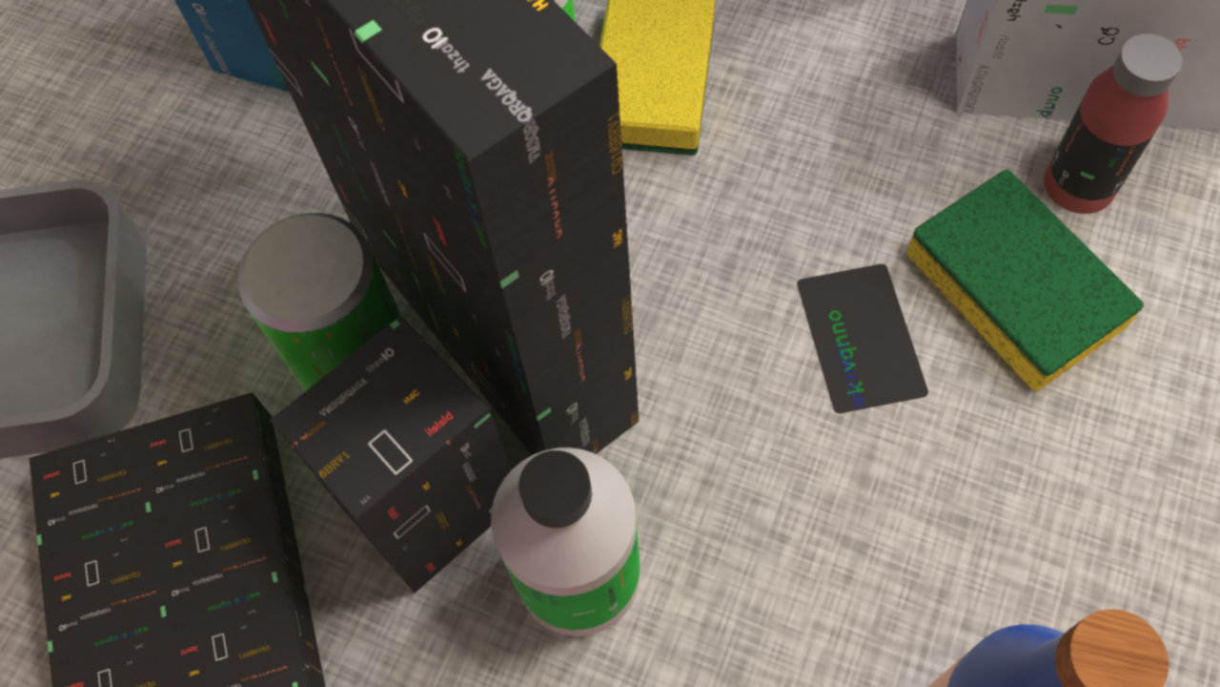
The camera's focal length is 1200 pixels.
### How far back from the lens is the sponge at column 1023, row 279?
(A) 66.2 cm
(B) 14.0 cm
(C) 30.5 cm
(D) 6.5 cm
A

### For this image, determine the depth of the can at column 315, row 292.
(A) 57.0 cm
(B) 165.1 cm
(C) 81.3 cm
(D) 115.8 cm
A

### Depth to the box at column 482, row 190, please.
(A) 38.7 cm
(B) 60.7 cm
A

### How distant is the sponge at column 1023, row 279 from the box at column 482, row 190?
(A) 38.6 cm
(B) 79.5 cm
A

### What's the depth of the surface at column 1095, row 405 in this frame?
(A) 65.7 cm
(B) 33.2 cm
A

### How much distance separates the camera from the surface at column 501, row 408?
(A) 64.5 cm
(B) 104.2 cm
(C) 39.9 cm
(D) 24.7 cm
A

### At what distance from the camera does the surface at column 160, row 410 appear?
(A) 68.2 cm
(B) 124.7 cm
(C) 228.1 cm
A

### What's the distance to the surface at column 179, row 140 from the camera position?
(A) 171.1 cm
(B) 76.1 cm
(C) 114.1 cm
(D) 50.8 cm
B

